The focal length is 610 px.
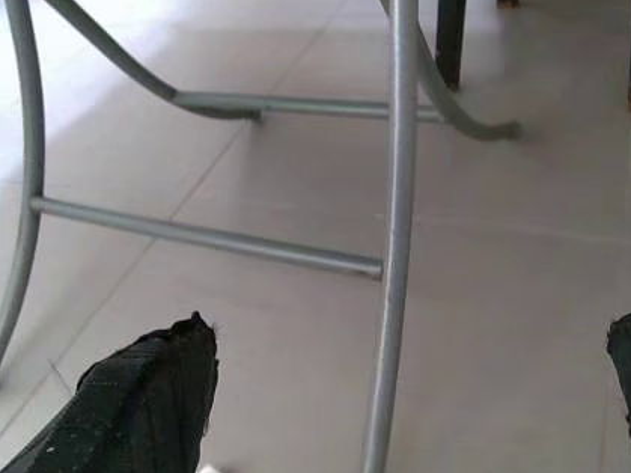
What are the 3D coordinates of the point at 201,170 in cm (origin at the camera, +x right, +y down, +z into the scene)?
(-17.3, -10.0, 95.6)

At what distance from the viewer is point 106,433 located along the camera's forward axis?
6.9 cm

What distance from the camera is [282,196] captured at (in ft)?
2.809

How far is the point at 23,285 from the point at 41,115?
19.7cm

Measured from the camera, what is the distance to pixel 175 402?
0.085 m

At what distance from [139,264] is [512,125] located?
21.66 inches

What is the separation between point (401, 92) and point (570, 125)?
0.470 m

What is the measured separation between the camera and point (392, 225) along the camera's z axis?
0.510m

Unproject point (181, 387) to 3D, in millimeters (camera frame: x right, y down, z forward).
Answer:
(-19, 22, 88)

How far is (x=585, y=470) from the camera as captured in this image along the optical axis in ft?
1.622

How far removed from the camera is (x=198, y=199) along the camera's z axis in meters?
0.899

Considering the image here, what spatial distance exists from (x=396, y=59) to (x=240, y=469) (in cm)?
38.5

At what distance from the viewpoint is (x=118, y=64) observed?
2.458ft

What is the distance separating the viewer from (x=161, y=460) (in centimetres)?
7.9

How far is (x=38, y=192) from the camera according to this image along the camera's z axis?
71.4cm

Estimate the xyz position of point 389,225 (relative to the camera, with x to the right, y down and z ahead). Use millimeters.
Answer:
(63, -9, 514)
